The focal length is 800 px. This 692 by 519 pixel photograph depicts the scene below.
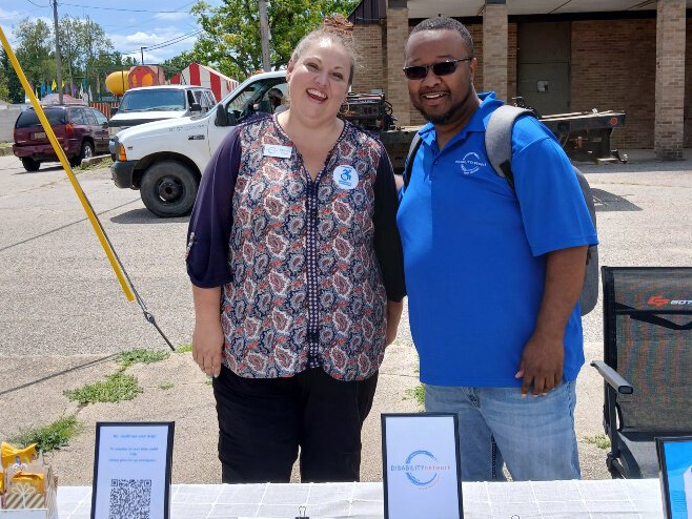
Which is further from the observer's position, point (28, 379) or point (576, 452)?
point (28, 379)

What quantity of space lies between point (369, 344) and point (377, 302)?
0.44 ft

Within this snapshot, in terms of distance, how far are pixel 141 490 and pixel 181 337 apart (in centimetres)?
422

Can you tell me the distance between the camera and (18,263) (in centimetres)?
910

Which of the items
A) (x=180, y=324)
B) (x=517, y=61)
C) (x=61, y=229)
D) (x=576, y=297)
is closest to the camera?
(x=576, y=297)

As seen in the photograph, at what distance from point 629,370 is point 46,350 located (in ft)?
13.8

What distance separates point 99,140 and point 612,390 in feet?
76.2

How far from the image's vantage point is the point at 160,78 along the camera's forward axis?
25.5 m

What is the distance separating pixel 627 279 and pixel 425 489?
1.71 metres

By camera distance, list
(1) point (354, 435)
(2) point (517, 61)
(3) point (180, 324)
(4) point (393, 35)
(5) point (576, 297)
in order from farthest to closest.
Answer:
(2) point (517, 61), (4) point (393, 35), (3) point (180, 324), (1) point (354, 435), (5) point (576, 297)

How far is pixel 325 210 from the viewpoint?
2375mm

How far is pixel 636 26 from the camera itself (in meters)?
21.4

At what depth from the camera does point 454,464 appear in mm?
1795

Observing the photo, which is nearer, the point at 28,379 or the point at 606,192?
the point at 28,379

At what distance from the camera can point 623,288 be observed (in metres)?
3.17

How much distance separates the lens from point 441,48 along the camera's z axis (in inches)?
87.4

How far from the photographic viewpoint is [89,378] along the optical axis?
5126 millimetres

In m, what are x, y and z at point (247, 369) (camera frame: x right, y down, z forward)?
(-0.30, 0.33, 2.42)

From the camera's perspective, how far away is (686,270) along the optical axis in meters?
3.16

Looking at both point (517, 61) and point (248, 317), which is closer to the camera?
point (248, 317)

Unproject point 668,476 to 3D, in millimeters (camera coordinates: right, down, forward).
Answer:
(633, 426, 1558)

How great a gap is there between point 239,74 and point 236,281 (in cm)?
3129

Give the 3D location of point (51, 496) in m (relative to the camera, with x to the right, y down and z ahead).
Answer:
(-0.65, 0.52, 1.76)
